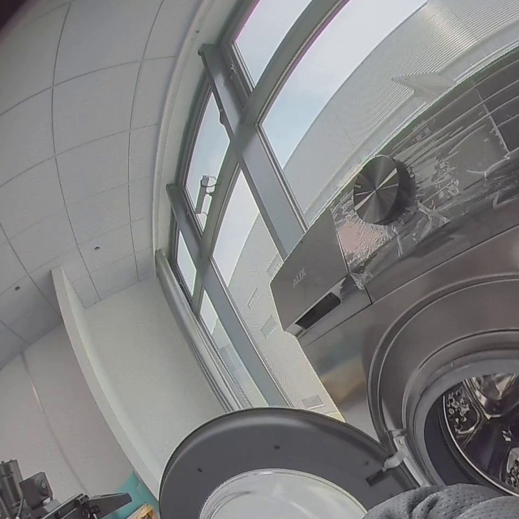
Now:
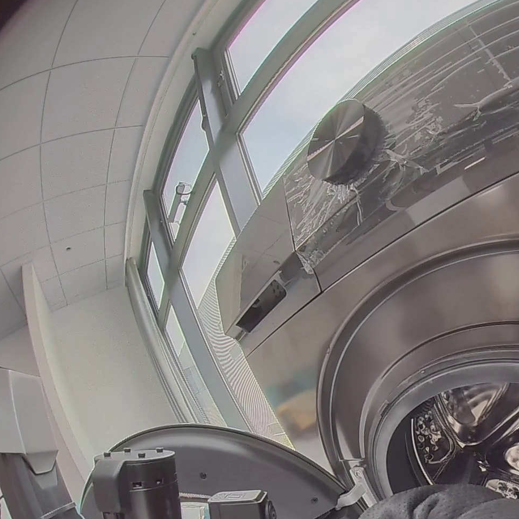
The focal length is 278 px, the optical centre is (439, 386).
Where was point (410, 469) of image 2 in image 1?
[442, 439]
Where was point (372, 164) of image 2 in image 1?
[408, 212]
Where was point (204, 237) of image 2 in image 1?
[230, 221]
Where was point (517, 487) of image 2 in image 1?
out of view
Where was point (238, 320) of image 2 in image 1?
[297, 320]
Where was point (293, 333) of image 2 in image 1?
[347, 332]
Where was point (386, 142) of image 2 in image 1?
[417, 196]
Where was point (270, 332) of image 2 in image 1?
[326, 330]
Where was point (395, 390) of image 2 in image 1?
[430, 377]
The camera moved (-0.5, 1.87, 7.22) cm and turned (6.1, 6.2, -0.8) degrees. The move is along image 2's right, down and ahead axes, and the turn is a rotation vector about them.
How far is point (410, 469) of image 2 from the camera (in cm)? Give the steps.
Match in image 1: (442, 439)
Lens distortion: small
Corrected for the turn = (442, 439) rotated by (-6.1, -6.2, 0.8) degrees = (411, 471)
Parallax in y = 471 - 469 = 2 px, too small to triangulate
Depth ~ 35.2 cm
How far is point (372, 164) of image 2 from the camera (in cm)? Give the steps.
Match in image 1: (408, 212)
Lens distortion: too large to triangulate
Depth ~ 14.6 cm
